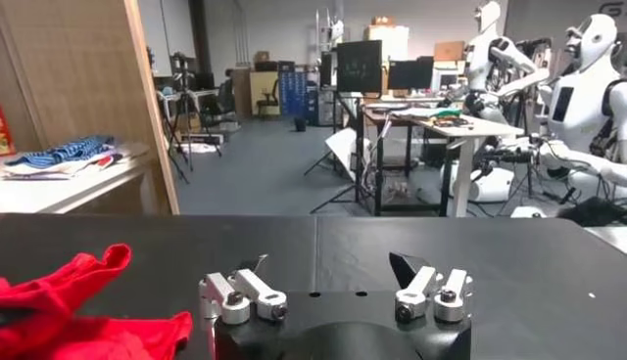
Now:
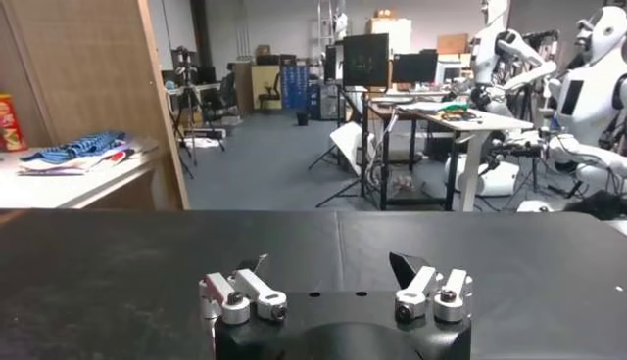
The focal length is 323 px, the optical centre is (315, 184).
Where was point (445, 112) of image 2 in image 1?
[437, 118]
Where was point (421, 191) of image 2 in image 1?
[417, 197]
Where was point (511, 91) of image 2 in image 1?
[505, 97]
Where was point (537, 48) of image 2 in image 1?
[531, 55]
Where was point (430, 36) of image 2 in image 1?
[428, 43]
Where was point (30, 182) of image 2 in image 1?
[14, 186]
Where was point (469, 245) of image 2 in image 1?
[446, 251]
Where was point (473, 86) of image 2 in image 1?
[468, 93]
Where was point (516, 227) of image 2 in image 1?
[495, 233]
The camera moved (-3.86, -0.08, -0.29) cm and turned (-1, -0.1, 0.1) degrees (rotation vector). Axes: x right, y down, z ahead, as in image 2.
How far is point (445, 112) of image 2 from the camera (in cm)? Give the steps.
Match in image 1: (437, 118)
Lens distortion: small
Corrected for the turn = (437, 118) rotated by (1, 0.1, -0.1) degrees = (438, 112)
Shift in x = 438 - 445 = -7 px, too small to triangulate
Estimated depth ≈ 166.8 cm
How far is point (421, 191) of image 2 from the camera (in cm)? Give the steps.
Match in image 1: (417, 197)
Lens distortion: small
Corrected for the turn = (417, 197) rotated by (1, 0.1, -0.1) degrees = (418, 191)
Shift in x = 418 - 421 = -3 px, too small to triangulate
Estimated depth ≈ 281.6 cm
